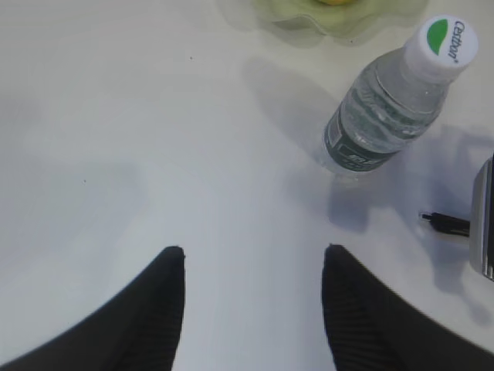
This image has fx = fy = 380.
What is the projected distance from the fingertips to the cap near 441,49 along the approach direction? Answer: 10cm
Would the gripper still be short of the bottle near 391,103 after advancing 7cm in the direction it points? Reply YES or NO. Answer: YES
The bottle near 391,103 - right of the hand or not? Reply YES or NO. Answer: YES
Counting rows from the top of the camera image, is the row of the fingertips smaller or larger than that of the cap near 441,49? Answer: larger
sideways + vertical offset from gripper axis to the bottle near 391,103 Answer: right 8cm, up 3cm
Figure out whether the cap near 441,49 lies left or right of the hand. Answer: right
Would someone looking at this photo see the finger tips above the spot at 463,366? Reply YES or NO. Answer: YES
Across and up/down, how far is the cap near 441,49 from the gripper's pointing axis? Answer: right 9cm, up 6cm
